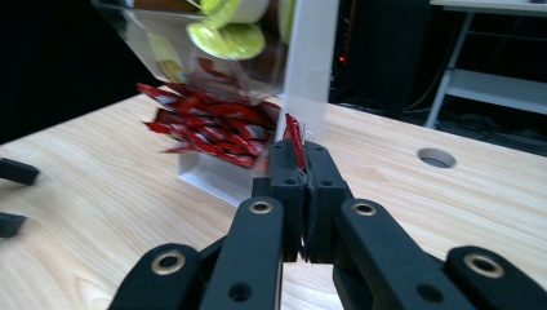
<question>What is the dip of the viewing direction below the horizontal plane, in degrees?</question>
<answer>about 33°</answer>
